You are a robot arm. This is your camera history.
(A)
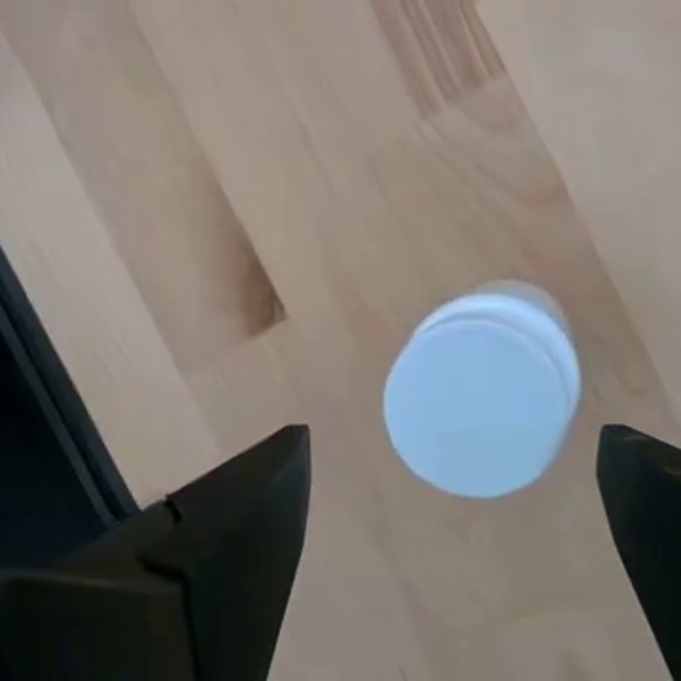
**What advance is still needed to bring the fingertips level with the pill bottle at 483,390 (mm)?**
7 millimeters

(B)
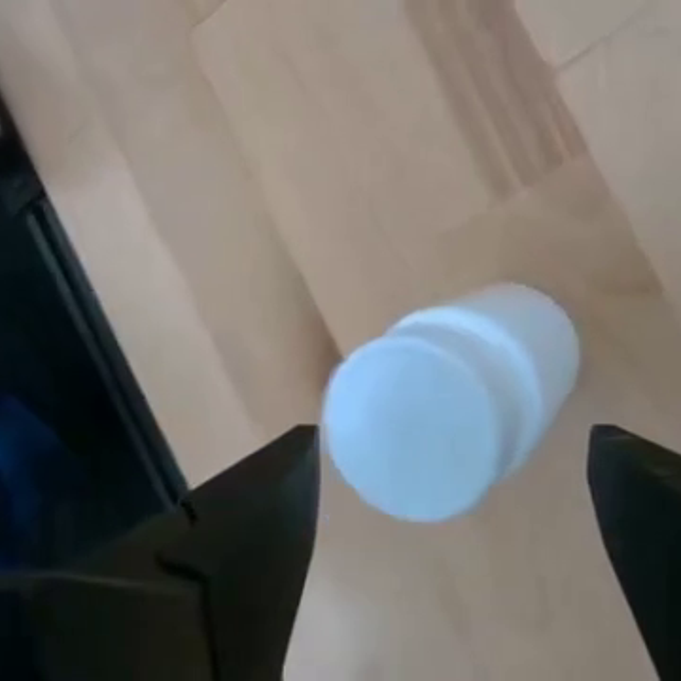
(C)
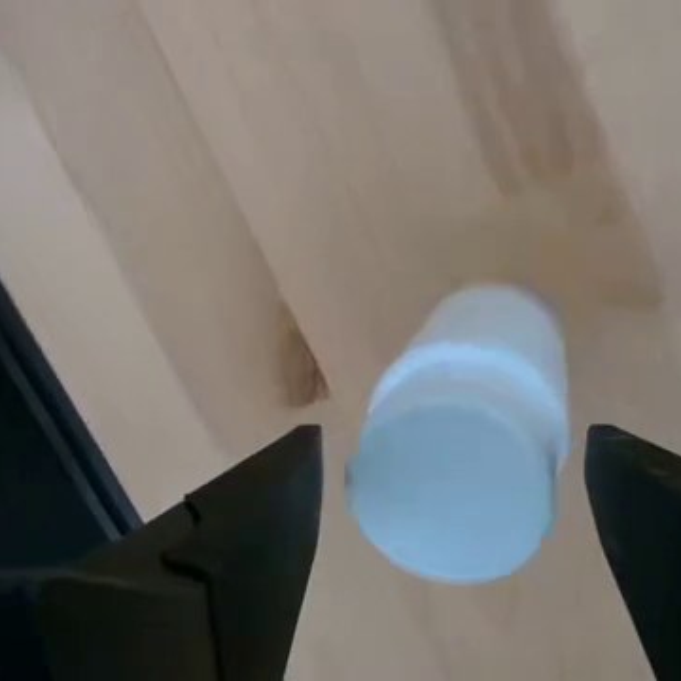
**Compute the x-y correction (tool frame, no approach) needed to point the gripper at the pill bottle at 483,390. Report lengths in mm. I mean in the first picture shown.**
right 6 millimeters / up 8 millimeters

